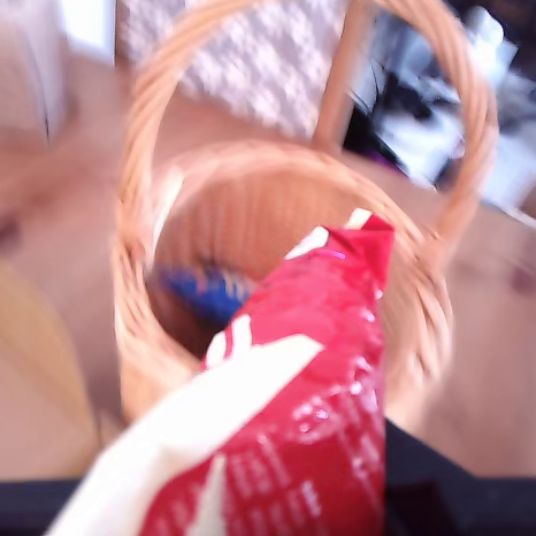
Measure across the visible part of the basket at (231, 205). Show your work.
Actual size ≈ 18.0 cm
Edges: (119, 199), (477, 204)
Size in the image = √((477 - 119)² + (204 - 199)²) = 358 px
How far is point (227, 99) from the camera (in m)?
0.633
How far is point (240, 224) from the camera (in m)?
0.388
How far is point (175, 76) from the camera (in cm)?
23.4
